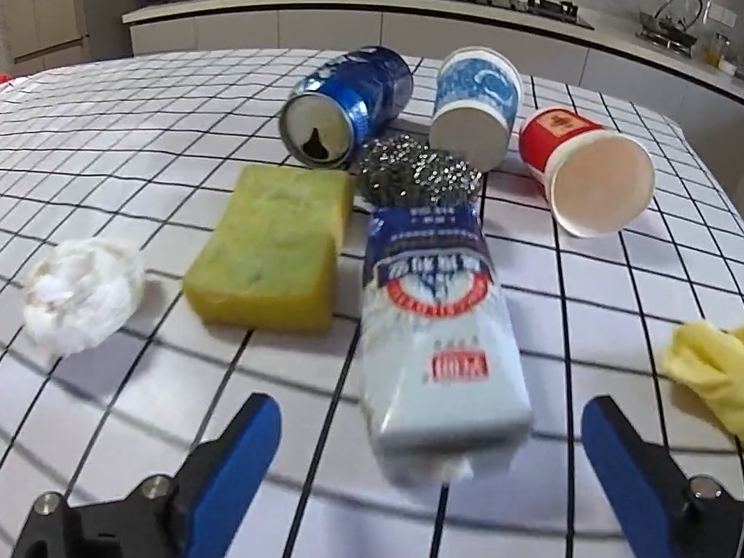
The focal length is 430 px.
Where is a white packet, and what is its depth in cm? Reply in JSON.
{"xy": [445, 395], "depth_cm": 11.4}
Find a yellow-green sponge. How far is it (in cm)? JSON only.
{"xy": [263, 269], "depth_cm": 16.9}
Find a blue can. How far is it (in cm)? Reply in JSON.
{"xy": [344, 103], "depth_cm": 23.2}
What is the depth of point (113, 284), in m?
0.15
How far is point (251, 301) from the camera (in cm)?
16.1
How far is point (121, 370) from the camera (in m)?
0.15
